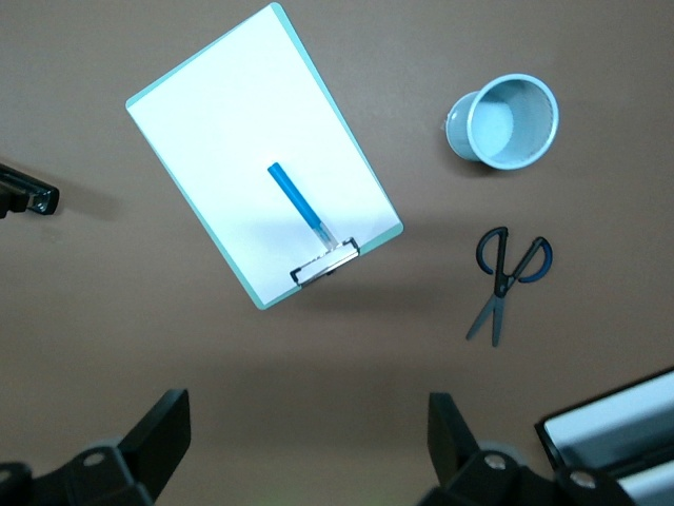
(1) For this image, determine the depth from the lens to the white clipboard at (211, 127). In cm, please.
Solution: 49.6 cm
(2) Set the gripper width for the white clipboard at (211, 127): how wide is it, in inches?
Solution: 8.7 in
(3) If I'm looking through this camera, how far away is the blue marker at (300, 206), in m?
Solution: 0.501 m
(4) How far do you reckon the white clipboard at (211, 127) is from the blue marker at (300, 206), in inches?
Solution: 5.7 in
